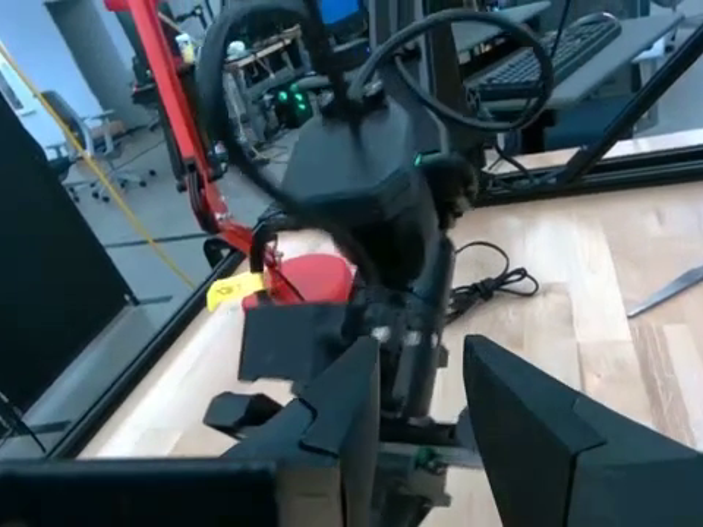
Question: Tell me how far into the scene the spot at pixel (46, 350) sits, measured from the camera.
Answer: 2.317 m

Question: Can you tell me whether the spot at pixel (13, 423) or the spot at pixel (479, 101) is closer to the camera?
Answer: The spot at pixel (479, 101)

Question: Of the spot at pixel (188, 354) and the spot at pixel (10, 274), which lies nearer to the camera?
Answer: The spot at pixel (188, 354)

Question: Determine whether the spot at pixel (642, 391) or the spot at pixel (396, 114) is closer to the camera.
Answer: The spot at pixel (396, 114)

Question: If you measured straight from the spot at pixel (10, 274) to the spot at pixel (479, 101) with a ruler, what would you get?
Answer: 2.247 m

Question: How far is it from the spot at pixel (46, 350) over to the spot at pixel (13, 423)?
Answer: 0.358 m

